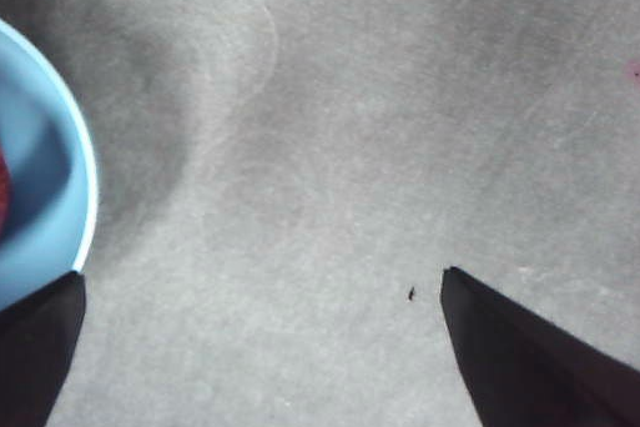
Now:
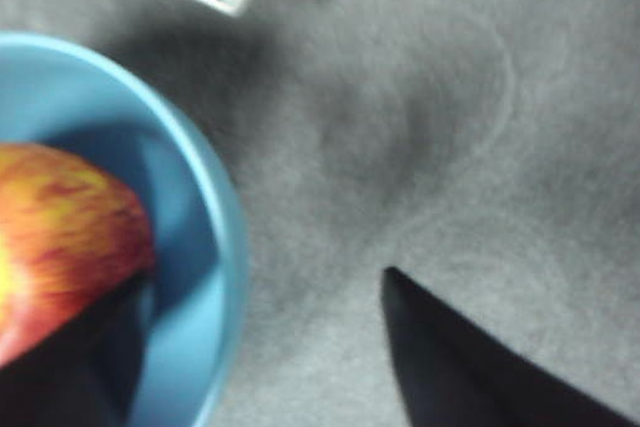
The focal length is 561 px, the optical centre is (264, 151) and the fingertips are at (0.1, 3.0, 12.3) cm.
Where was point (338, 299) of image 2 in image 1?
[163, 204]
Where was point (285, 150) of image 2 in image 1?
[115, 93]
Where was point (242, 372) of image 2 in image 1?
[88, 272]
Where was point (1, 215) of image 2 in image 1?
out of view
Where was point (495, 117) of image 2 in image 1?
[267, 66]
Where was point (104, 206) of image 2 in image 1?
out of view
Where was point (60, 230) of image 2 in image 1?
out of view
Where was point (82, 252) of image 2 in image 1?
out of view
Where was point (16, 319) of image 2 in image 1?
out of view
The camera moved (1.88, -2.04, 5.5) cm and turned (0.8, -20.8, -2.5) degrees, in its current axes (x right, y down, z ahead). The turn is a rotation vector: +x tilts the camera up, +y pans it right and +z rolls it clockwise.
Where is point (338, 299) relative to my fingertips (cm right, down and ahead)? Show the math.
Match in image 1: (163, 204)
Lens distortion: small
Corrected for the turn = (163, 204) rotated by (-0.8, 20.8, 2.5) degrees = (366, 212)
Disparity in y = 212 − 299 = -87 px
Pixels from centre = 212 − 151 = 61 px
Depth = (focal length × move down − pixels from centre × move ahead) ÷ disparity = (561 × (-2.04) − 61 × 5.5) ÷ (-87) = (-1144.44 − 335.5) ÷ (-87) = -1479.94 ÷ (-87) = 17.0 cm
Right of the camera = (x − centre x) × depth ÷ focal length = (338 − 264) × 17.0 ÷ 561 = 2.2 cm
Down from the camera = (y − centre y) × depth ÷ focal length = (299 − 151) × 17.0 ÷ 561 = 4.5 cm
Offset = (right, down, depth) − fingertips = (2.2, 4.5, 17.0) − (0.1, 3.0, 12.3) = (2.1, 1.5, 4.7) cm
Would closing now pinch that exact spot? no
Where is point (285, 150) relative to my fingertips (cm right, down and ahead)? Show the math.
Match in image 1: (115, 93)
Lens distortion: small
Corrected for the turn = (115, 93) rotated by (-0.8, 20.8, 2.5) degrees = (325, 101)
Disparity in y = 101 − 150 = -49 px
Pixels from centre = 101 − 151 = -50 px
Depth = (focal length × move down − pixels from centre × move ahead) ÷ disparity = (561 × (-2.04) − (-50) × 5.5) ÷ (-49) = (-1144.44 − (-275)) ÷ (-49) = -869.44 ÷ (-49) = 17.7 cm
Right of the camera = (x − centre x) × depth ÷ focal length = (285 − 264) × 17.7 ÷ 561 = 0.7 cm
Down from the camera = (y − centre y) × depth ÷ focal length = (150 − 151) × 17.7 ÷ 561 = 0.0 cm
Offset = (right, down, depth) − fingertips = (0.7, 0.0, 17.7) − (0.1, 3.0, 12.3) = (0.6, -3.0, 5.4) cm
Would closing now pinch that exact spot? no
